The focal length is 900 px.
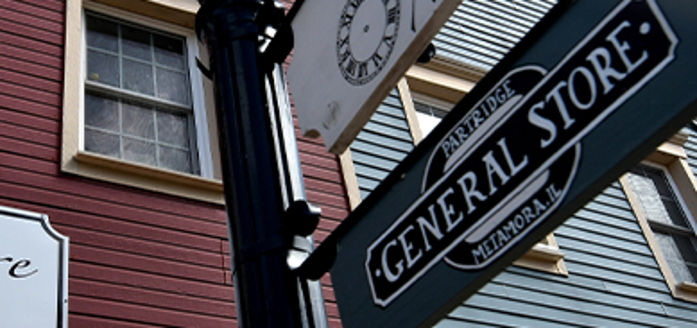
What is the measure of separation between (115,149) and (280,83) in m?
3.65

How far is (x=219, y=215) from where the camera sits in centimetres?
535

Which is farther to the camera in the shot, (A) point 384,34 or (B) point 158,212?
(B) point 158,212

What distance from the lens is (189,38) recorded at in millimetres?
6486

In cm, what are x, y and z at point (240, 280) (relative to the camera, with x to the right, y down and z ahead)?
(-21, 23, 178)

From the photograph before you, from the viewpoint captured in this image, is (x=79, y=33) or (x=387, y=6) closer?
(x=387, y=6)

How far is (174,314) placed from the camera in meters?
4.77

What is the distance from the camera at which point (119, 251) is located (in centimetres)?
480

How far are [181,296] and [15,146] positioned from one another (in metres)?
1.26

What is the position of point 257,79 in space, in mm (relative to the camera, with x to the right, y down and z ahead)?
(-207, -190, 2009)

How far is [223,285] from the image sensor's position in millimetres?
5066

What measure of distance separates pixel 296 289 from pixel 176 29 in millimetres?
5036

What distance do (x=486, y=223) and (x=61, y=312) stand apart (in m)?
3.27

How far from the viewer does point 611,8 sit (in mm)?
1467

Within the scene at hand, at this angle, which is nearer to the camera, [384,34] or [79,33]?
[384,34]

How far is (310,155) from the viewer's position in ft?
20.7

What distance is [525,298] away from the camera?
6712 mm

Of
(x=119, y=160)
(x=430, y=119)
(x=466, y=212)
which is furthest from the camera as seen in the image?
(x=430, y=119)

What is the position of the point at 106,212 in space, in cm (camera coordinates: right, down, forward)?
(-134, 27, 491)

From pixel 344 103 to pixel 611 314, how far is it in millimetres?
5736

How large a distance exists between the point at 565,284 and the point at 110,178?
3701mm

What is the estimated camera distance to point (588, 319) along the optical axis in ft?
22.8

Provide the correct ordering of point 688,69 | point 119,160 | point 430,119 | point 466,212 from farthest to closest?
point 430,119
point 119,160
point 466,212
point 688,69
